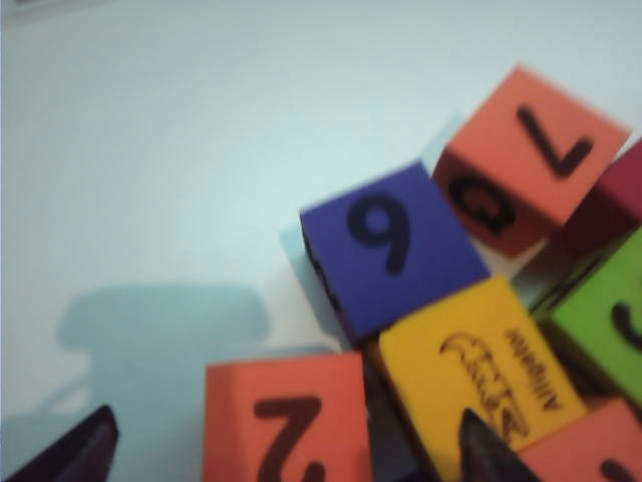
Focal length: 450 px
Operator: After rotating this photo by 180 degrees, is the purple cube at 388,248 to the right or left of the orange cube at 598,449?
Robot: right
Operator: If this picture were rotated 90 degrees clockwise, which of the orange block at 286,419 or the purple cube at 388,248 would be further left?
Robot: the orange block
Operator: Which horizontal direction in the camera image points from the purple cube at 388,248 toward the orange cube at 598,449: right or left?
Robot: right
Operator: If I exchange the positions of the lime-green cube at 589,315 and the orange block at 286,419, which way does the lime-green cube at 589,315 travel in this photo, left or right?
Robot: left
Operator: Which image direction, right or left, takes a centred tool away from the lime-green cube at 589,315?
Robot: left
